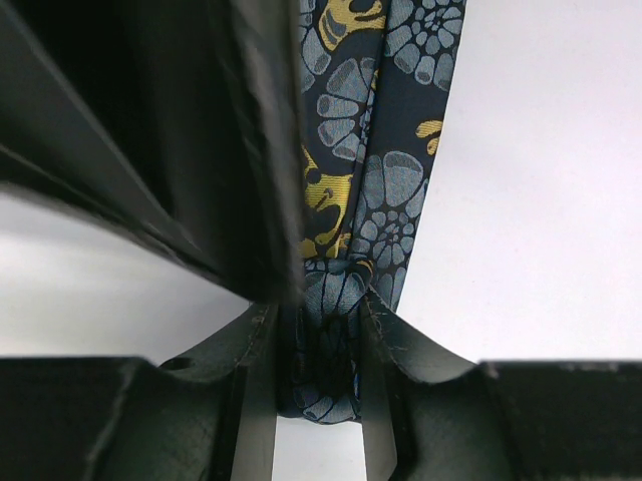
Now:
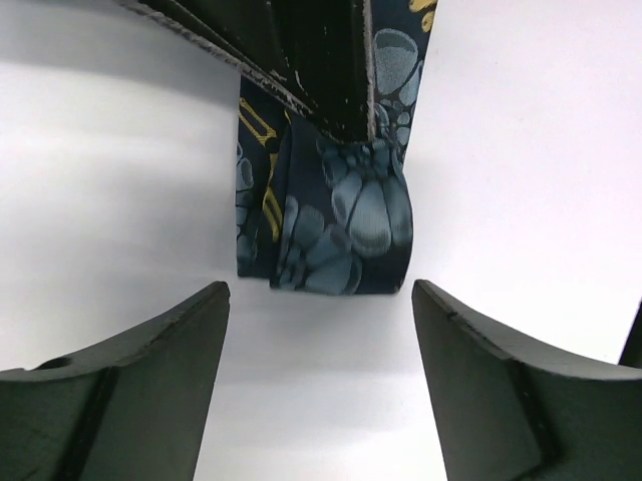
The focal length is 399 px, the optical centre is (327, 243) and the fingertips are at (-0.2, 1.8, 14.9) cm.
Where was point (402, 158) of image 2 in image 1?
[406, 265]
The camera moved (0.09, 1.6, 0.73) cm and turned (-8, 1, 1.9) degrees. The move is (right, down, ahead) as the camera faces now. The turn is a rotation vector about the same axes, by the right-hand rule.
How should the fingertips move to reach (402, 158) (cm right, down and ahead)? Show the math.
Same point in image 1: (406, 265)
Lens distortion: small
With the camera's turn undone = (406, 265) rotated by (8, -1, -1.9) degrees = (399, 207)
Parallax in y = 207 − 158 = 49 px
Pixels from centre = 207 − 243 = -36 px
Depth = (focal length × move down − pixels from centre × move ahead) ÷ parallax = (399 × 1.6 − (-36) × 0.73) ÷ 49 = (638.4 − (-26.28)) ÷ 49 = 664.68 ÷ 49 = 13.6 cm
Right of the camera = (x − centre x) × depth ÷ focal length = (402 − 327) × 13.6 ÷ 399 = 2.6 cm
Down from the camera = (y − centre y) × depth ÷ focal length = (158 − 243) × 13.6 ÷ 399 = -2.9 cm
Offset = (right, down, depth) − fingertips = (2.6, -2.9, 13.6) − (-0.2, 1.8, 14.9) = (2.8, -4.7, -1.3) cm
Between the fingers? no
